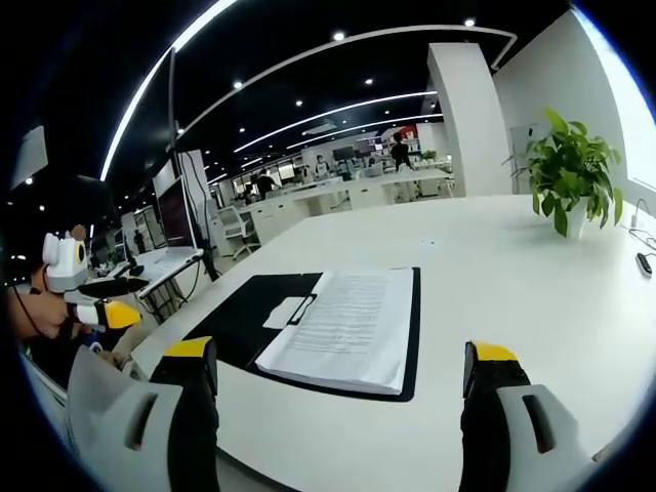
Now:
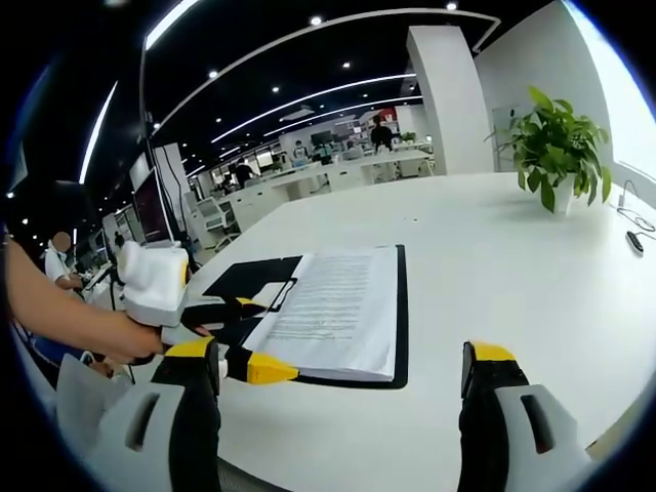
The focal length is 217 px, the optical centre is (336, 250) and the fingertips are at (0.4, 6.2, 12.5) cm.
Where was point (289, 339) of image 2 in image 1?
[307, 351]
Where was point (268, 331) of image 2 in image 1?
[286, 342]
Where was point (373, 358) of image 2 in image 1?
[384, 372]
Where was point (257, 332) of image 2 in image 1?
[276, 343]
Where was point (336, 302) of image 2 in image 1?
[353, 320]
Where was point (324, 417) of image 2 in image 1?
[335, 424]
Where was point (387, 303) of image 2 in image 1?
[401, 323]
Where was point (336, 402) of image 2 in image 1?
[347, 411]
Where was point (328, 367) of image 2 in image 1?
[341, 378]
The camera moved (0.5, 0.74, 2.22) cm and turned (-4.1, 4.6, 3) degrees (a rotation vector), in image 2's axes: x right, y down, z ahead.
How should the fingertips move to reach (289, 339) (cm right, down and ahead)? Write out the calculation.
In image 1: (307, 351)
Lens distortion: small
Corrected for the turn = (307, 351) rotated by (4.1, -4.6, -3) degrees = (295, 336)
Disparity in x = 295 - 289 = 6 px, too small to triangulate
Estimated depth ≈ 27.7 cm
Right of the camera ≈ -6.6 cm
Down from the camera ≈ 12.4 cm
From the fingertips = (right, down, depth) - fingertips = (-6.6, 12.4, 27.7) - (0.4, 6.2, 12.5) = (-7.0, 6.2, 15.2) cm
Between the fingers? no
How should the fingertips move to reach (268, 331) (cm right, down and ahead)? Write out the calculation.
In image 1: (286, 342)
Lens distortion: small
Corrected for the turn = (286, 342) rotated by (4.1, -4.6, -3) degrees = (273, 329)
Disparity in x = 273 - 268 = 5 px, too small to triangulate
Estimated depth ≈ 30.3 cm
Right of the camera ≈ -10.5 cm
Down from the camera ≈ 12.4 cm
From the fingertips = (right, down, depth) - fingertips = (-10.5, 12.4, 30.3) - (0.4, 6.2, 12.5) = (-10.9, 6.2, 17.8) cm
Between the fingers? no
